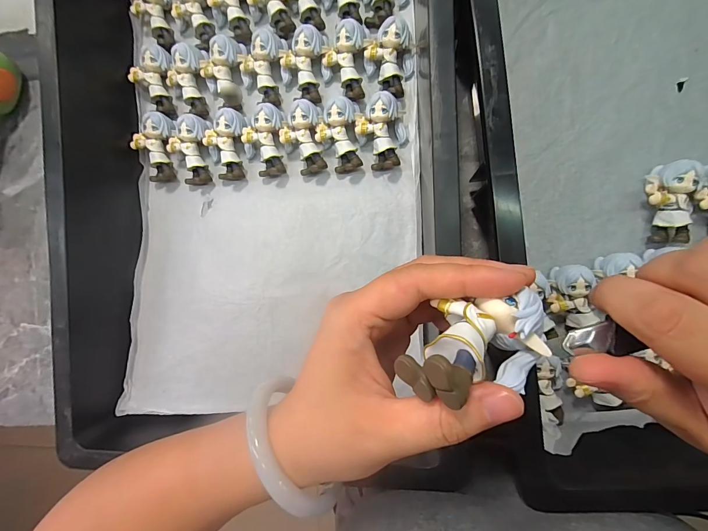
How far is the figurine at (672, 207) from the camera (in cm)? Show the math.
Endpoints: (675, 160), (675, 245)
Physical size: about 6.7 cm
Apparent size = 245 - 160 = 85 px
Focal length: about 330 px
Distance = focal length * physical size / apparent size = 330 * 6.7 / 85 = 26.0 cm
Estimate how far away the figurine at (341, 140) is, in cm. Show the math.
Endpoints: (336, 96), (341, 174)
Physical size: about 7.0 cm
Apparent size = sqrt((341 - 336)^2 + (174 - 96)^2) = 78 px
Distance = focal length * physical size / apparent size = 330 * 7.0 / 78 = 29.6 cm
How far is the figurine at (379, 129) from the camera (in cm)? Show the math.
Endpoints: (381, 90), (381, 171)
Physical size: about 7.1 cm
Apparent size = 171 - 90 = 81 px
Distance = focal length * physical size / apparent size = 330 * 7.1 / 81 = 28.9 cm
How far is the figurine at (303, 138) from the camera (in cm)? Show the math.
Endpoints: (297, 98), (307, 176)
Physical size: about 7.1 cm
Apparent size = sqrt((307 - 297)^2 + (176 - 98)^2) = 79 px
Distance = focal length * physical size / apparent size = 330 * 7.1 / 79 = 29.7 cm
